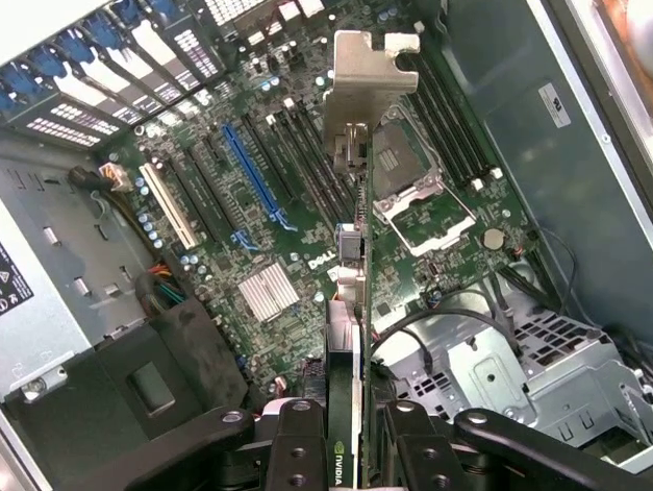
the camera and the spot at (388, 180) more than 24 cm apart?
Yes.
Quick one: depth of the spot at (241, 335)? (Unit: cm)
39.3
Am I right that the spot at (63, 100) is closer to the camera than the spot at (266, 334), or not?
Yes.
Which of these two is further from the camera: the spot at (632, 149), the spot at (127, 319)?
spot at (127, 319)
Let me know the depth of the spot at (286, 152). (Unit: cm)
38.1
